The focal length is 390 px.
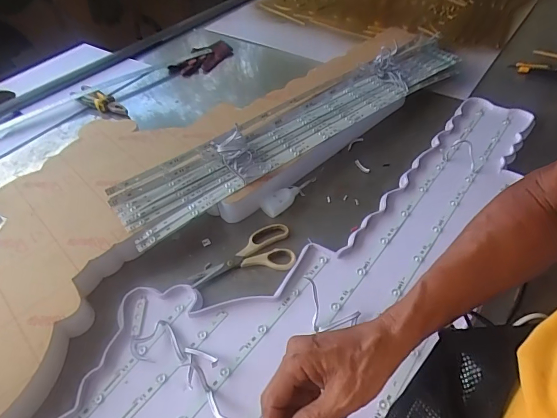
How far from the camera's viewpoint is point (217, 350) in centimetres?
55.3

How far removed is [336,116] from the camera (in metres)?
0.86

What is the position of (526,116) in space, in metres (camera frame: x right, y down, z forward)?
(0.567, -0.213, 0.900)

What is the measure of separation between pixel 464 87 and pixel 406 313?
2.904 feet

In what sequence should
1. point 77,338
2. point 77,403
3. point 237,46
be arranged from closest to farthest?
1. point 77,403
2. point 77,338
3. point 237,46

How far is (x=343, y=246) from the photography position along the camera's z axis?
68.5cm

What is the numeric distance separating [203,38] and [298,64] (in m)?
0.32

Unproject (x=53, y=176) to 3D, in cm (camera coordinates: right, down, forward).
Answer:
(-44.0, -6.3, 76.4)

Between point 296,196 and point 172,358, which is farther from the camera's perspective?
point 296,196

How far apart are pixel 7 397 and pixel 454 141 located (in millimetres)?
883

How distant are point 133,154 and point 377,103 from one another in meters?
0.55

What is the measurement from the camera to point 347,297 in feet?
1.98

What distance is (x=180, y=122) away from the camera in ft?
3.69

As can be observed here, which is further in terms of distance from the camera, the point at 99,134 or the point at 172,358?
the point at 99,134

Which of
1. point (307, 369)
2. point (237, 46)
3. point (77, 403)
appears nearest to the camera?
point (307, 369)

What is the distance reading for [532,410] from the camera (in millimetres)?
280

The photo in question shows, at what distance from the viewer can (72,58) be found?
1154mm

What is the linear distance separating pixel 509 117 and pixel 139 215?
0.84 meters

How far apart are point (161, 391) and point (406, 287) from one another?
0.39 meters

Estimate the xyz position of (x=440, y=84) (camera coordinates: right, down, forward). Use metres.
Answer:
(0.418, -0.321, 1.010)

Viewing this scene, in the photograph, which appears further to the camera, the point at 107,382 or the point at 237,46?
the point at 237,46

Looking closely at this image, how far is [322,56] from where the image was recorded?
140.9 centimetres

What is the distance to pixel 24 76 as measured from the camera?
110.5 centimetres
